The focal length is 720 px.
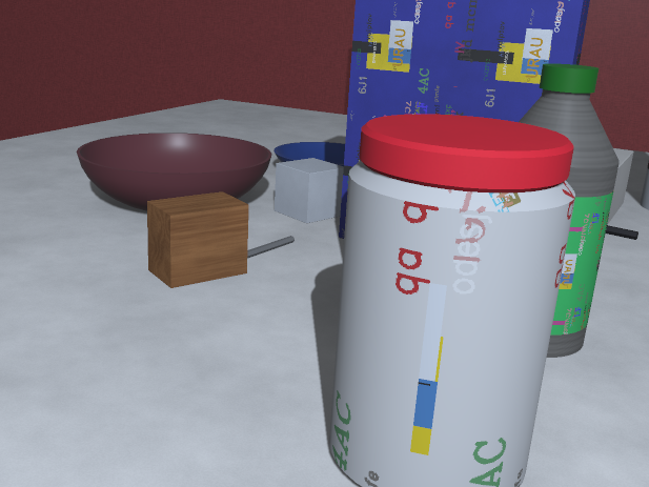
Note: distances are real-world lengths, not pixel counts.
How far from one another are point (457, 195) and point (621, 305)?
321mm

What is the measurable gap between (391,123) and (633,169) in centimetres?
77.2

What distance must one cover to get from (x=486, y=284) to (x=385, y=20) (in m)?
0.352

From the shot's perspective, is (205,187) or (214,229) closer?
(214,229)

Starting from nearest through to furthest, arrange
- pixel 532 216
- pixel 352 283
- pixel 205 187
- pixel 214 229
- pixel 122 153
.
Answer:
1. pixel 532 216
2. pixel 352 283
3. pixel 214 229
4. pixel 205 187
5. pixel 122 153

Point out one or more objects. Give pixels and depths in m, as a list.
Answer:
- jar (447, 301): 0.262 m
- block (308, 189): 0.650 m

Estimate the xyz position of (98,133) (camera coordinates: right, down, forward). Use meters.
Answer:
(-0.318, -0.155, 1.001)

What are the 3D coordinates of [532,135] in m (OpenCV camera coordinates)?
(0.080, -0.042, 0.283)

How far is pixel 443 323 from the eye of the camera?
26.5cm

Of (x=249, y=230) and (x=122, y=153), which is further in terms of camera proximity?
(x=122, y=153)

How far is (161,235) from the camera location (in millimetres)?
499

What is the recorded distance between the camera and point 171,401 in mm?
364

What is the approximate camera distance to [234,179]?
628mm

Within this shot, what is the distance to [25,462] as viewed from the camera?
1.015ft

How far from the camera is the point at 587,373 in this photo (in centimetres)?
42.3

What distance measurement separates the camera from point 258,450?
330 mm

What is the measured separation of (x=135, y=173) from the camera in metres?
0.599

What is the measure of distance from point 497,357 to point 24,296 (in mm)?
331
